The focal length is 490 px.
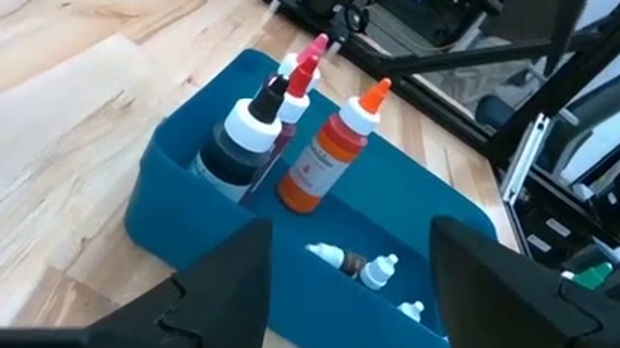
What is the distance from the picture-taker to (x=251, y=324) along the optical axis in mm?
86

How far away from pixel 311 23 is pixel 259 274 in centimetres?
66.2

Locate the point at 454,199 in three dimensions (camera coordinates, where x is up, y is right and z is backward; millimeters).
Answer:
(-22, 125, -419)

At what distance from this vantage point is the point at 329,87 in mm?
611

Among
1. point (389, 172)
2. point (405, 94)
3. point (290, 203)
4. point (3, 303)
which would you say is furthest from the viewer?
point (405, 94)

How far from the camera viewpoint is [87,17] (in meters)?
0.409

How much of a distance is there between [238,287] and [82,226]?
0.217 m

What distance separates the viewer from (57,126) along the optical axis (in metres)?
0.302

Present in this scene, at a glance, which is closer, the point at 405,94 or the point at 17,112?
the point at 17,112

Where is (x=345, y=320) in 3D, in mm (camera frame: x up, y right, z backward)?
(-80, 20, -267)

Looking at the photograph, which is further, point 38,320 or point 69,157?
point 69,157

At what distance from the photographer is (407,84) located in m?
0.757

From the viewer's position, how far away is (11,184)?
25.5cm

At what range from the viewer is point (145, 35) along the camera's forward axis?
44.4 centimetres

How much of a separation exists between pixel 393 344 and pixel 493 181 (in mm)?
521

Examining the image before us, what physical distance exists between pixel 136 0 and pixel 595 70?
2.052 ft

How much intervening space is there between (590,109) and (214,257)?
105.23 inches

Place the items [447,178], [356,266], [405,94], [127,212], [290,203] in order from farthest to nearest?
[405,94] → [447,178] → [290,203] → [356,266] → [127,212]

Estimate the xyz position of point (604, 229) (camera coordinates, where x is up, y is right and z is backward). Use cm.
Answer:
(-9.5, 50.9, -83.3)

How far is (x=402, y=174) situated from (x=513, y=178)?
366 millimetres

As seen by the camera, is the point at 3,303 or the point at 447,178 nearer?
the point at 3,303

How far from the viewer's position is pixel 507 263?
0.080 meters

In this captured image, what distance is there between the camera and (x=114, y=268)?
256 millimetres
